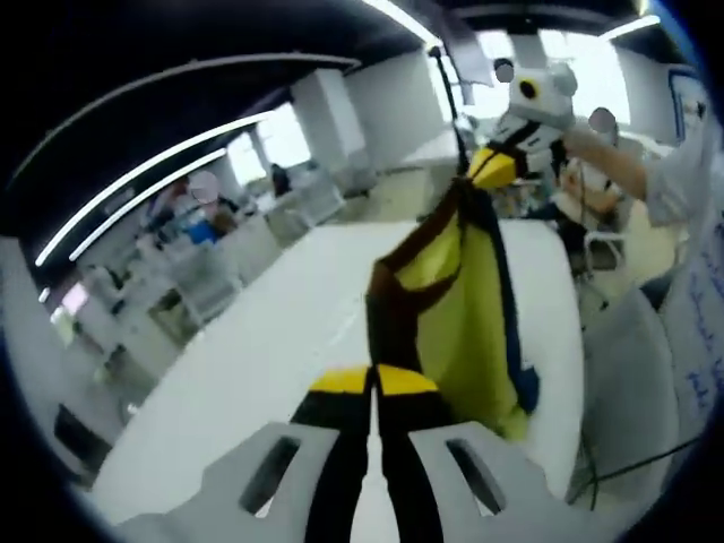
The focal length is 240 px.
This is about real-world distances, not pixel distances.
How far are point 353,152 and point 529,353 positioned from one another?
12.363 feet

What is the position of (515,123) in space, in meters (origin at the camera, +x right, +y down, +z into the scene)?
(0.170, -0.167, 0.211)

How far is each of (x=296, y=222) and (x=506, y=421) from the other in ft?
7.846

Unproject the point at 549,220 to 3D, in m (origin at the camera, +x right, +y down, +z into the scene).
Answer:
(1.020, -0.256, 1.090)

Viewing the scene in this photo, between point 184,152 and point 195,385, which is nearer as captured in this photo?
point 195,385

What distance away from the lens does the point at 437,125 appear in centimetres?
419.6

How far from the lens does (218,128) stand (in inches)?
153.60

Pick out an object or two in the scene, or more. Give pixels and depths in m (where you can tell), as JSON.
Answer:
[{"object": "hanging garment", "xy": [453, 306]}, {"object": "white table", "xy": [283, 339], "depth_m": 0.642}]

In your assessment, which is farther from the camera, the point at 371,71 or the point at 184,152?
the point at 184,152

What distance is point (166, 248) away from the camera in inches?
60.96

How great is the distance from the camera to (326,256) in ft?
3.255

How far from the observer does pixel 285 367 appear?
0.552 m

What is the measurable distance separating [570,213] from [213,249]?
234.2 cm

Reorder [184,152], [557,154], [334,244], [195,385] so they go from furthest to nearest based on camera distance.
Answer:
[184,152]
[334,244]
[195,385]
[557,154]

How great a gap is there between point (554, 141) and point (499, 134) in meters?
0.068

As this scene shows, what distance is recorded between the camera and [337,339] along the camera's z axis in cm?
59.0

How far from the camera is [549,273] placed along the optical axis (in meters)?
0.531

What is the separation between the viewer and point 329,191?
2.575 m
